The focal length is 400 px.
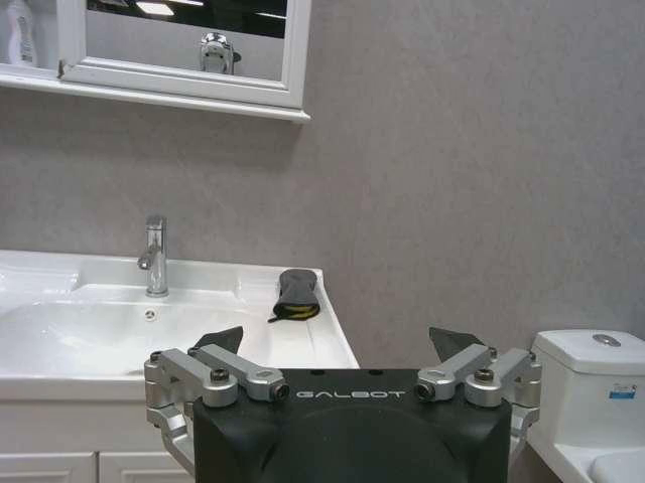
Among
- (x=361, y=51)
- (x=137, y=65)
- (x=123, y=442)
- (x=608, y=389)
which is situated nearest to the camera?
(x=123, y=442)

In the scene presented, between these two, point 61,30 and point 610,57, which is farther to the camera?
point 610,57

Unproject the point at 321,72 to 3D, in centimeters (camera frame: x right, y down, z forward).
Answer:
(0.8, -34.2, 77.9)

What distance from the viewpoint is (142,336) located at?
748 millimetres

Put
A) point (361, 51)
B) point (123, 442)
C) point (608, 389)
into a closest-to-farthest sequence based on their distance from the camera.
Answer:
point (123, 442)
point (361, 51)
point (608, 389)

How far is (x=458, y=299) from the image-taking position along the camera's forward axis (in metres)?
0.942

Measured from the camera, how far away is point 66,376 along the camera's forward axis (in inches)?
20.00

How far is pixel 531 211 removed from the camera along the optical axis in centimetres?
91.4

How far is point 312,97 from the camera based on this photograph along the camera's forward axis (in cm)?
78.7

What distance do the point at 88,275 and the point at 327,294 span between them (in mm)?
507

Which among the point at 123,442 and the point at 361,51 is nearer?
the point at 123,442

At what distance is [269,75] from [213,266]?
0.402 meters

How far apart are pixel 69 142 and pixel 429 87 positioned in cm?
72.9

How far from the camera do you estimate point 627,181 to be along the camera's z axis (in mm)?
930

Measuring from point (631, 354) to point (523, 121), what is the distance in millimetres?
650

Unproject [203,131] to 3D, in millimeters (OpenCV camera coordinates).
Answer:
(-228, -224, 775)

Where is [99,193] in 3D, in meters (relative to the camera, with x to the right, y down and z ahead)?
(-0.437, -0.101, 0.776)

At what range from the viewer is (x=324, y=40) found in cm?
76.5

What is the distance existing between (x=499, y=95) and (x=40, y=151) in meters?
0.940

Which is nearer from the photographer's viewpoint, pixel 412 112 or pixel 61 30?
pixel 61 30

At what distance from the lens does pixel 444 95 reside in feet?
2.692

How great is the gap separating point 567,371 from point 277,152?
0.872 meters

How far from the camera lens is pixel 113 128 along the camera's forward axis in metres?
0.753
